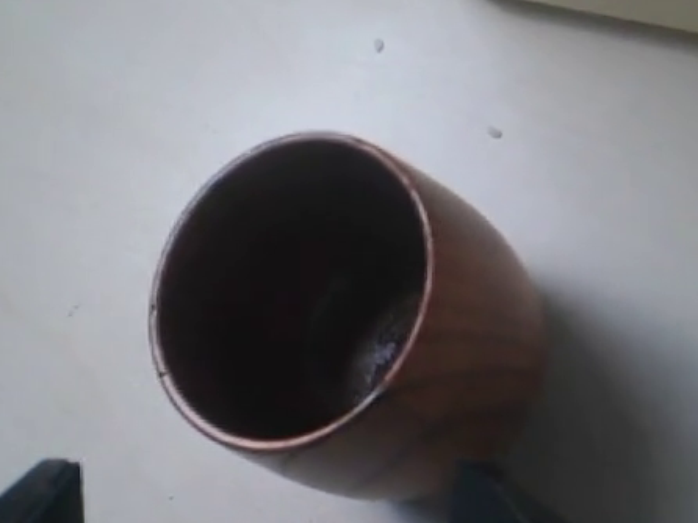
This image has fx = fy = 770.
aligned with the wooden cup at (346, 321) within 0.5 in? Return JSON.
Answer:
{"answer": false}
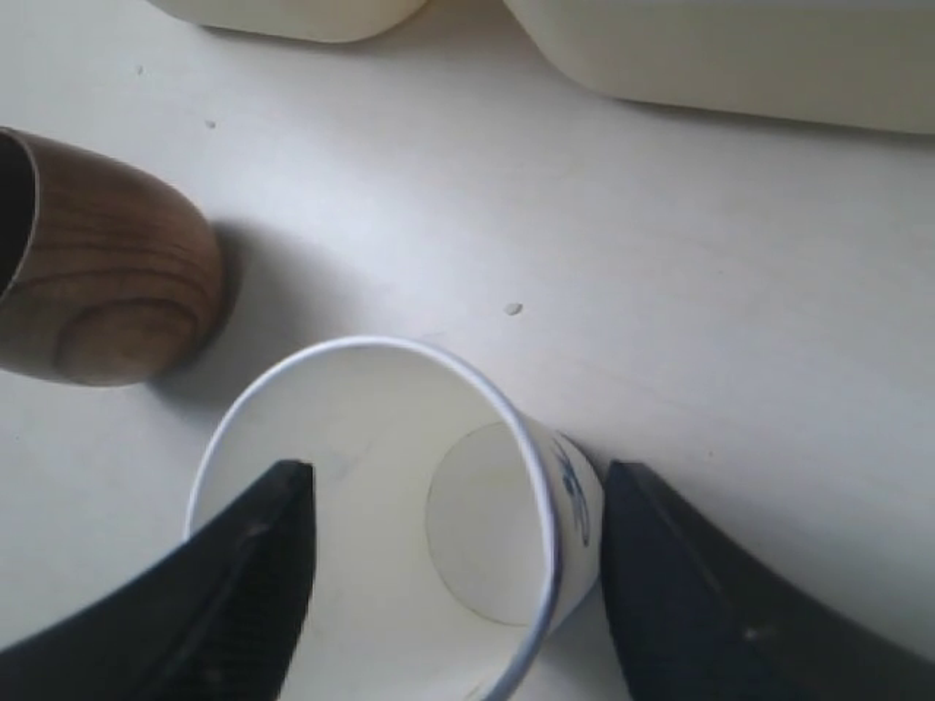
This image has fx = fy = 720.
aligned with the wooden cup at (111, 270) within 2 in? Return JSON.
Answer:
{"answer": false}
